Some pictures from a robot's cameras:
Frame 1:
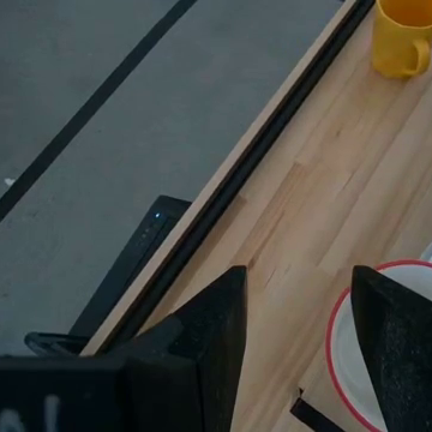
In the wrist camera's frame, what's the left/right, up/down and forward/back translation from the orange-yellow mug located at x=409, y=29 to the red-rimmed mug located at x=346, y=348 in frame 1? left 11.8 cm, then down 27.3 cm, then back 24.2 cm
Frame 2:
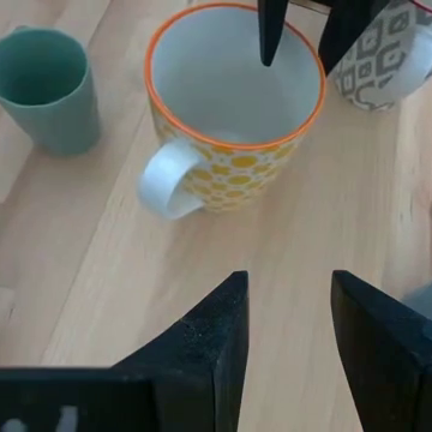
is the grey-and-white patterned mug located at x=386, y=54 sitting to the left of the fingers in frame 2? no
